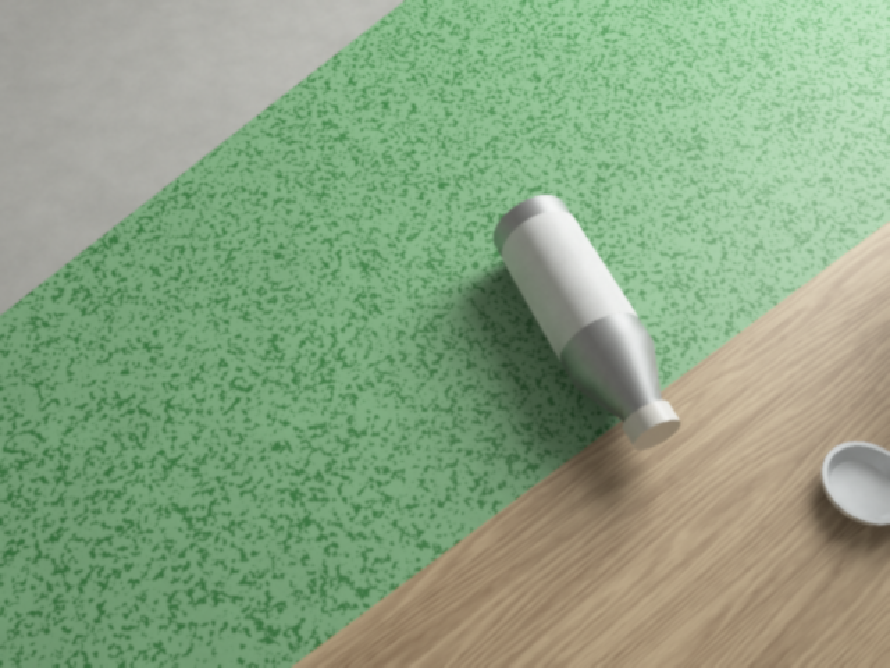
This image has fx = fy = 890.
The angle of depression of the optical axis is 54°.
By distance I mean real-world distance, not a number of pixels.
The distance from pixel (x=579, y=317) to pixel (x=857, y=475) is 18.6cm.
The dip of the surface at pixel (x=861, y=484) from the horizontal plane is 0°.
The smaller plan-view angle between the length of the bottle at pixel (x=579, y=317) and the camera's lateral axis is 68°.
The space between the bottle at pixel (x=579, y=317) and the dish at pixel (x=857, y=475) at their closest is 8.6cm.
